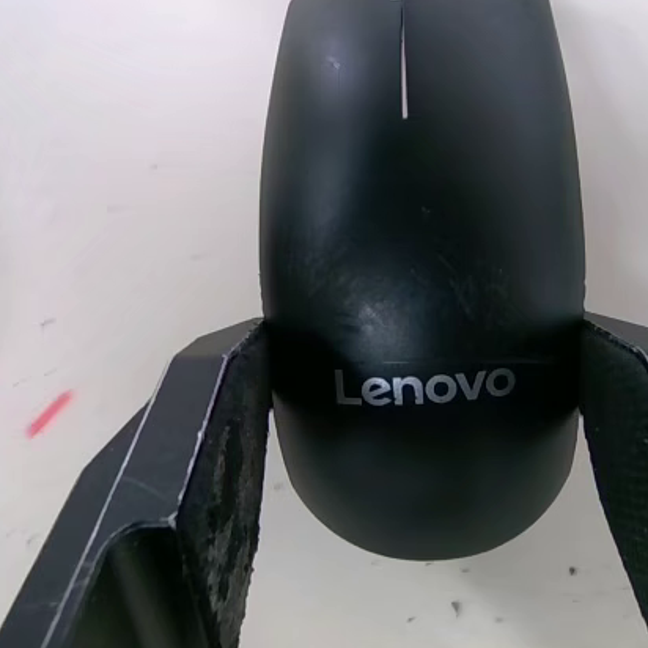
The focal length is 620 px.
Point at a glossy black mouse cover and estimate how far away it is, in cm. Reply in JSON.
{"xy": [423, 261], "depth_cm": 8.5}
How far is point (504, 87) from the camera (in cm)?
9.4
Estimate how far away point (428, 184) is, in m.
0.088
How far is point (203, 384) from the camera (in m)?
0.069
